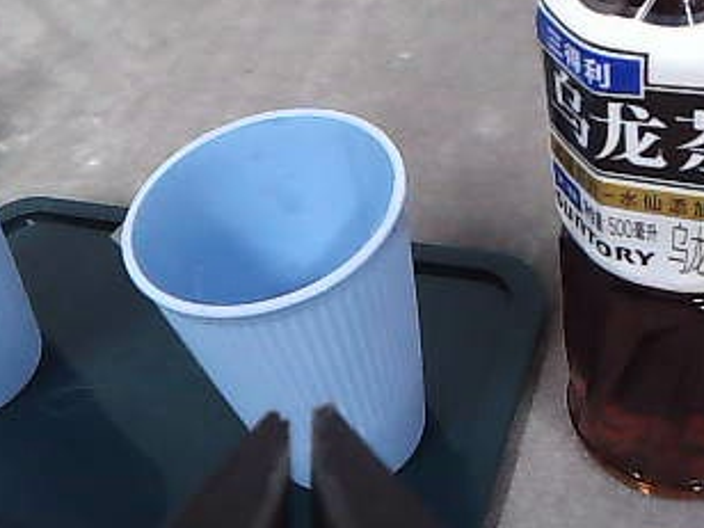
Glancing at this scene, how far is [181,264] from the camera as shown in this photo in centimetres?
31.7

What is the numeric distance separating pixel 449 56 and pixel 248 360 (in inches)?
10.42

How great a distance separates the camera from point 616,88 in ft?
0.706

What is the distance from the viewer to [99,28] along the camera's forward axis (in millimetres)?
585

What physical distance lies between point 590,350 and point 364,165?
84 millimetres

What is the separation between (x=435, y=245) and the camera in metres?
0.416

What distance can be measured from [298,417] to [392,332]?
3.8 cm

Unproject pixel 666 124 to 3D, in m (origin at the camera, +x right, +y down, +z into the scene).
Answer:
(0.066, -0.029, 0.219)

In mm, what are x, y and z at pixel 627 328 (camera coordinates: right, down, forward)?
(72, 16, 276)

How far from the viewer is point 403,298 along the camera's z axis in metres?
0.299

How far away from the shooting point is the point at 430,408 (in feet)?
1.188

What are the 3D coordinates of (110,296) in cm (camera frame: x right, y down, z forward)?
(-10.2, 1.4, 43.1)

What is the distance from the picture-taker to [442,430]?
1.162ft

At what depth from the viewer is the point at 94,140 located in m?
0.512

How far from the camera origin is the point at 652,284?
257 millimetres

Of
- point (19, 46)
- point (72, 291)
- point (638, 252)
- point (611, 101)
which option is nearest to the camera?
point (611, 101)

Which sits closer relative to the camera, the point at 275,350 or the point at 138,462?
the point at 275,350

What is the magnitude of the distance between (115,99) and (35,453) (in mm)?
219

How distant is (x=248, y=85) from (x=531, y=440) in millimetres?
251

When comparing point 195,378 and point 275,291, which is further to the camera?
point 195,378

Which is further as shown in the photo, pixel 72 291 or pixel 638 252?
pixel 72 291

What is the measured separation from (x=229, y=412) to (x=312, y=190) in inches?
3.74

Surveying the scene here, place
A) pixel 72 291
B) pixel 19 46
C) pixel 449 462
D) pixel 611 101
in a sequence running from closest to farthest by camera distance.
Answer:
pixel 611 101, pixel 449 462, pixel 72 291, pixel 19 46
